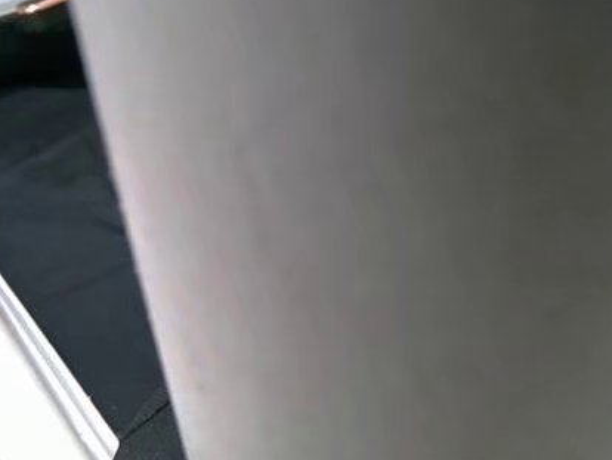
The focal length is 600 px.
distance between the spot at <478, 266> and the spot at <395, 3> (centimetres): 2
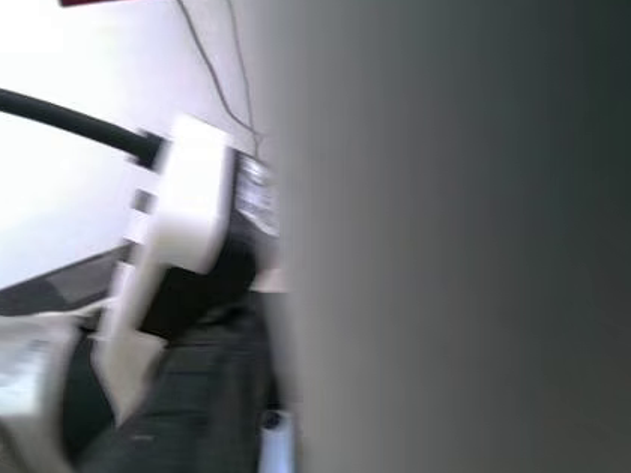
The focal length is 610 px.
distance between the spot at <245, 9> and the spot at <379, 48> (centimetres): 1
